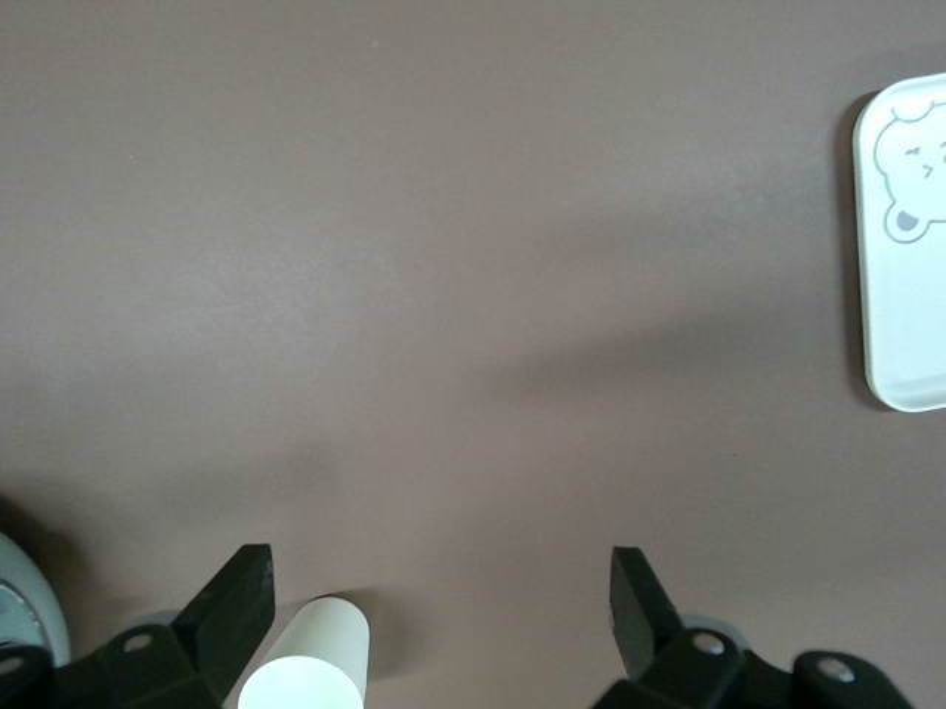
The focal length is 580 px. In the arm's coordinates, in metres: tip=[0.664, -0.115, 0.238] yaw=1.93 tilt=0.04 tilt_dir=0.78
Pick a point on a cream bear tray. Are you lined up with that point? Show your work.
Cream bear tray: pixel (902, 126)
Where the gripper would land: (457, 406)
Offset right in the picture ≈ 0.300 m
Offset up in the picture ≈ 0.183 m
Picture right, in the arm's axes = (cos(yaw), sin(yaw)) = (cos(1.93), sin(1.93)) = (-0.352, 0.936)
Picture up, in the arm's axes = (-sin(yaw), cos(yaw)) = (-0.936, -0.352)
Move = offset right × picture right + offset up × picture up = 0.300 × (-0.352, 0.936) + 0.183 × (-0.936, -0.352) = (-0.277, 0.216) m
New position = tip + move = (0.664, -0.115) + (-0.277, 0.216) = (0.387, 0.101) m
Distance to move = √((-0.277)² + 0.216²) = 0.351 m
Lined up (within 0.02 m)? 0.351 ≥ 0.02, so no
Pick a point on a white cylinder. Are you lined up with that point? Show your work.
White cylinder: pixel (314, 668)
Where the gripper would land: (457, 406)
Offset right in the picture ≈ -0.089 m
Offset up in the picture ≈ -0.144 m
Picture right, in the arm's axes = (cos(yaw), sin(yaw)) = (cos(1.93), sin(1.93)) = (-0.352, 0.936)
Picture up, in the arm's axes = (-sin(yaw), cos(yaw)) = (-0.936, -0.352)
Move = offset right × picture right + offset up × picture up = -0.089 × (-0.352, 0.936) + (-0.144) × (-0.936, -0.352) = (0.166, -0.033) m
New position = tip + move = (0.664, -0.115) + (0.166, -0.033) = (0.830, -0.148) m
Distance to move = √(0.166² + (-0.033)²) = 0.169 m
Lined up (within 0.02 m)? 0.169 ≥ 0.02, so no
